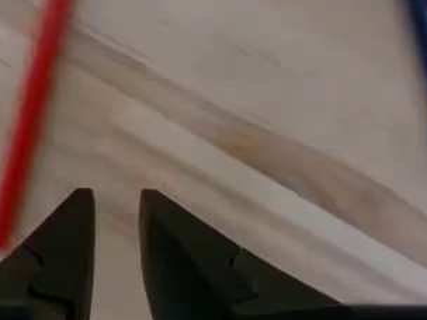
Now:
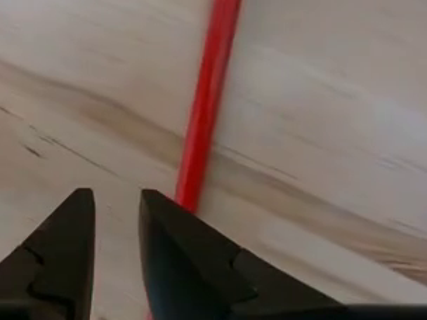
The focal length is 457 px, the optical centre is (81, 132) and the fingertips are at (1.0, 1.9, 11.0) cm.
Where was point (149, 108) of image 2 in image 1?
out of view
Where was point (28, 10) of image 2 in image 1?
out of view
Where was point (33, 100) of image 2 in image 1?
out of view
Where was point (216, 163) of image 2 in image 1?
[73, 38]
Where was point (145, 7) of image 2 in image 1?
out of view
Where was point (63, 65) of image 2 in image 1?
out of view
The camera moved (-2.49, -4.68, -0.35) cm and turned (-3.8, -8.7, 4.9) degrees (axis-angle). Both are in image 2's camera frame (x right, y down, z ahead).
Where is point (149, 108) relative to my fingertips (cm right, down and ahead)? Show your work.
Same point in image 1: out of view, so can't triangulate
Estimated depth ≈ 13.7 cm
Right of the camera = (x − centre x) × depth / focal length = (149 − 81) × 13.7 / 457 = 2.0 cm
Down from the camera = (y − centre y) × depth / focal length = (108 − 132) × 13.7 / 457 = -0.7 cm
From the fingertips = (right, down, depth) − fingertips = (2.0, -0.7, 13.7) − (1.0, 1.9, 11.0) = (1.0, -2.6, 2.7) cm
Between the fingers? no
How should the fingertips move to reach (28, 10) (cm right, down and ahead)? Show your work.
Same point in image 1: out of view, so can't triangulate
Estimated depth ≈ 13.7 cm
Right of the camera = (x − centre x) × depth / focal length = (28 − 81) × 13.7 / 457 = -1.6 cm
Down from the camera = (y − centre y) × depth / focal length = (10 − 132) × 13.7 / 457 = -3.7 cm
From the fingertips = (right, down, depth) − fingertips = (-1.6, -3.7, 13.7) − (1.0, 1.9, 11.0) = (-2.6, -5.6, 2.7) cm
Between the fingers? no
